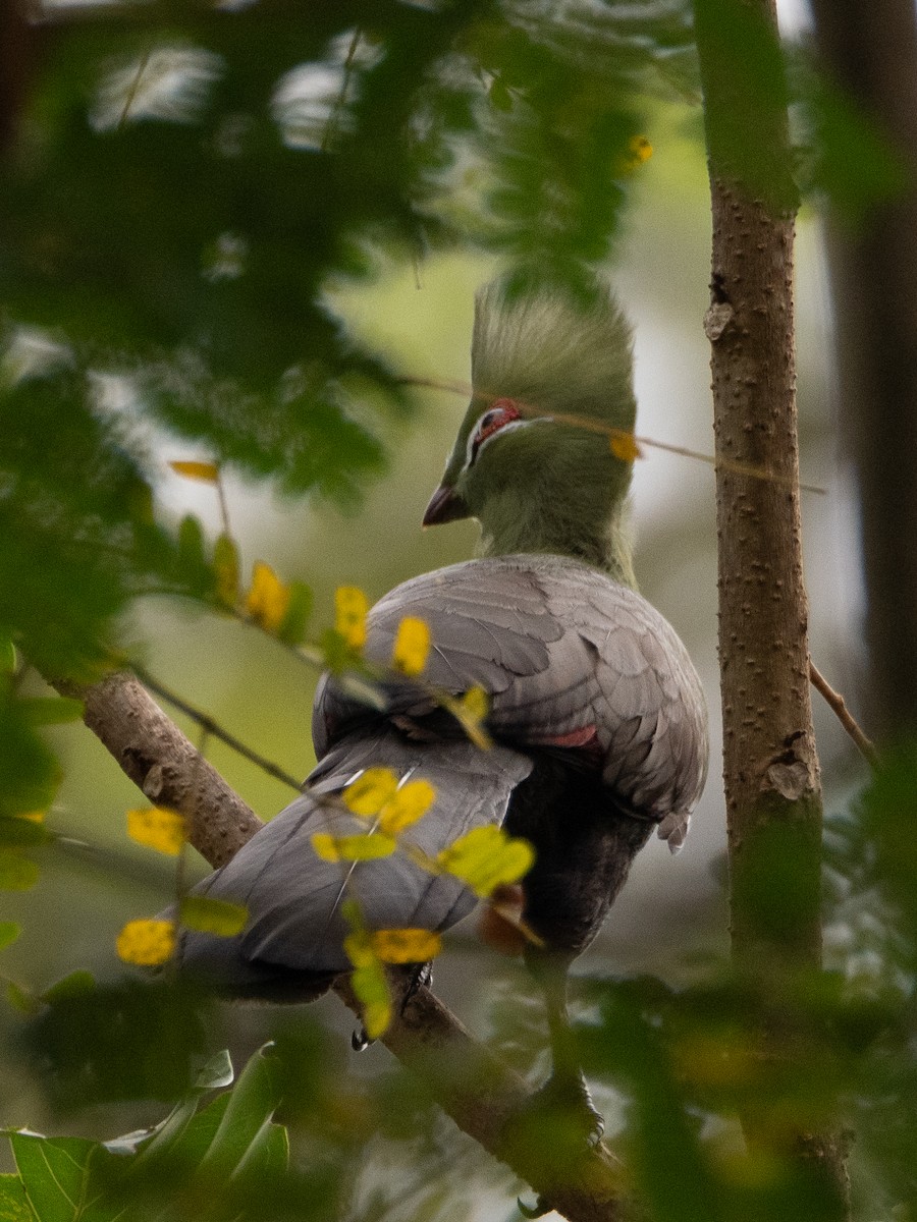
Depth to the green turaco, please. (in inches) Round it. 30 inches
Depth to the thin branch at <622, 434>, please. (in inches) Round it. 24 inches
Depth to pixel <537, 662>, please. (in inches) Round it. 30 inches
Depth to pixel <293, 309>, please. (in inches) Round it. 18 inches
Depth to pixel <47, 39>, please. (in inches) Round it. 18 inches
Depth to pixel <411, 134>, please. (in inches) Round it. 18 inches
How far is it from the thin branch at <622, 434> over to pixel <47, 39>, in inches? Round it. 9 inches
